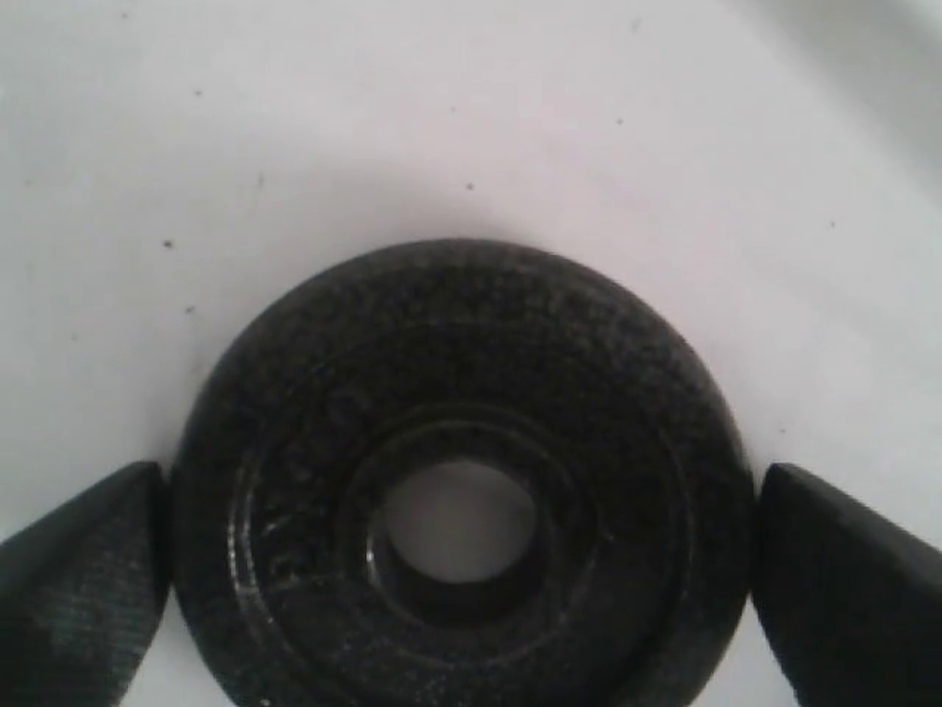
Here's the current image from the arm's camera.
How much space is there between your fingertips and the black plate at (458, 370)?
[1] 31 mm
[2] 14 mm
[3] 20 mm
1
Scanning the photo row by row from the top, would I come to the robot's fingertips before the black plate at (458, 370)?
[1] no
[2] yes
1
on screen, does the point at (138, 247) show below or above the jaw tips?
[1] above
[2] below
1
